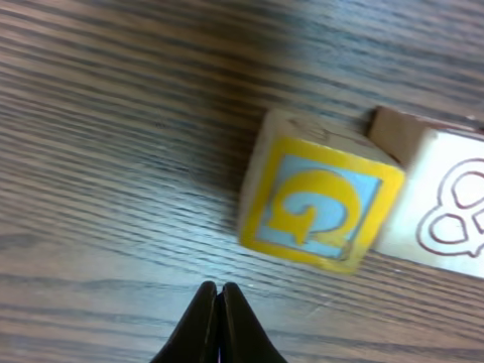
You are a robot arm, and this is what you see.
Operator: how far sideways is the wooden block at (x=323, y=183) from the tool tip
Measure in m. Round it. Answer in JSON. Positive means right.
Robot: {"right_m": 0.02}
